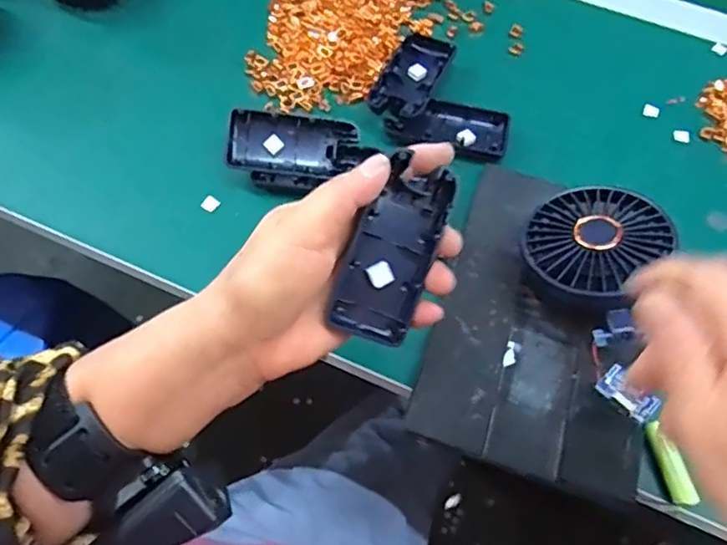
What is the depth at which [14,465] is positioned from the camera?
10.13 inches

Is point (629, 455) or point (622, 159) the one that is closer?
point (629, 455)

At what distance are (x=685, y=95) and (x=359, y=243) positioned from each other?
350 millimetres

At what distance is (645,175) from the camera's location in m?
0.472

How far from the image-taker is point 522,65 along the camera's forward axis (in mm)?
513

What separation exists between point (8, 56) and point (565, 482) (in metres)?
0.539

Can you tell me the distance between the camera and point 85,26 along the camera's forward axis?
1.738 ft

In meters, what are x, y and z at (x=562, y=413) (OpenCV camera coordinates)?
(0.120, 0.085, 0.366)

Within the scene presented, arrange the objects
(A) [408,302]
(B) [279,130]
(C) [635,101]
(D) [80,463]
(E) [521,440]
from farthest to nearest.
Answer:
(C) [635,101] → (B) [279,130] → (E) [521,440] → (A) [408,302] → (D) [80,463]

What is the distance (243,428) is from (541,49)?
0.878 meters

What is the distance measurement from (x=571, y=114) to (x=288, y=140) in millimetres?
231

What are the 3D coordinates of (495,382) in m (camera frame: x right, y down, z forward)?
(0.079, 0.066, 0.364)

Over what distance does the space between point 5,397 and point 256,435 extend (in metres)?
0.906

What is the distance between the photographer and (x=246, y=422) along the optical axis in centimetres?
114.9

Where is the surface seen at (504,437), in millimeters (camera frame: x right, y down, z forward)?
(83, 98, 358)

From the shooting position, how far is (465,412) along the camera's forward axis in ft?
1.161

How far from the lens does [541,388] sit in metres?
0.373

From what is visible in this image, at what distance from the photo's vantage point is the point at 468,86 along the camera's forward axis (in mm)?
499

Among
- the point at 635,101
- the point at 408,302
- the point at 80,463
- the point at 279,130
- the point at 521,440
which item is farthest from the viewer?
the point at 635,101

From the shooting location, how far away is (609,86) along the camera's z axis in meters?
0.502

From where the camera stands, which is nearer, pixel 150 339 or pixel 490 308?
pixel 150 339

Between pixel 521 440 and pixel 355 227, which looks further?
pixel 521 440

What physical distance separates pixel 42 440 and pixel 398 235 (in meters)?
0.191
